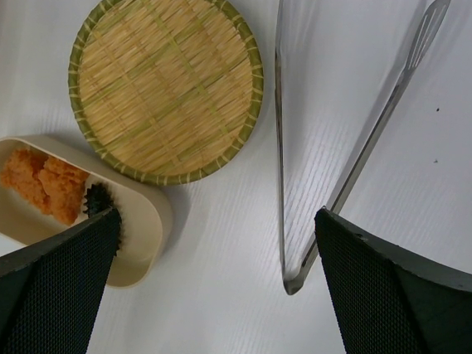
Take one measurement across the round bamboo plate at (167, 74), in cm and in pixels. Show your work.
Real size ~ 17.6 cm
Edge pixels: (69, 80), (262, 80)
Apparent size = 262 - 69 = 193 px
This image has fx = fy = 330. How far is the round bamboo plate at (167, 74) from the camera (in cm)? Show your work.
Distance = focal length * real size / apparent size = 330 * 17.6 / 193 = 30.1 cm
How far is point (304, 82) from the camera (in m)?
0.29
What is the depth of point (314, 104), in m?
0.29
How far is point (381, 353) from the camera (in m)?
0.09
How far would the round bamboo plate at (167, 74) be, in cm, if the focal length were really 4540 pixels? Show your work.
Distance = focal length * real size / apparent size = 4540 * 17.6 / 193 = 414.0 cm
